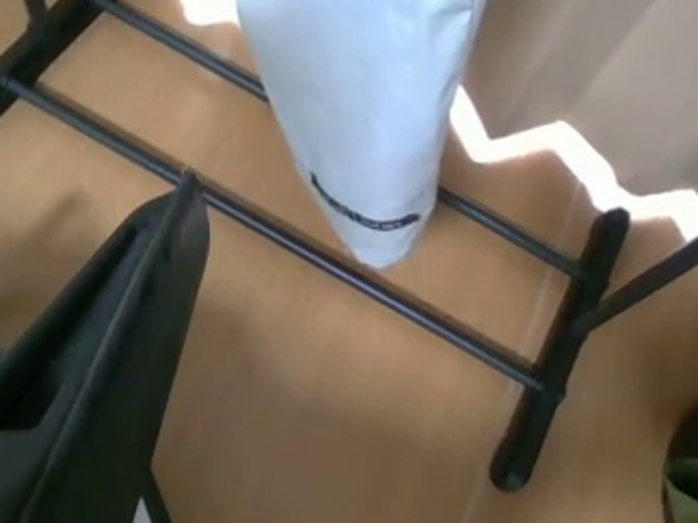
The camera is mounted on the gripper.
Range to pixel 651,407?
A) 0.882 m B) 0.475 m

A

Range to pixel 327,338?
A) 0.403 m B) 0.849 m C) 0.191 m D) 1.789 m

B

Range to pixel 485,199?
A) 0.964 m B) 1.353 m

A

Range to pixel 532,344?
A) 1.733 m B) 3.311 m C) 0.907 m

C

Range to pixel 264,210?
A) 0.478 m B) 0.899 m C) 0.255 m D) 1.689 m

B

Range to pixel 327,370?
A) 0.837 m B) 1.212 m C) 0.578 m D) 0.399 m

A

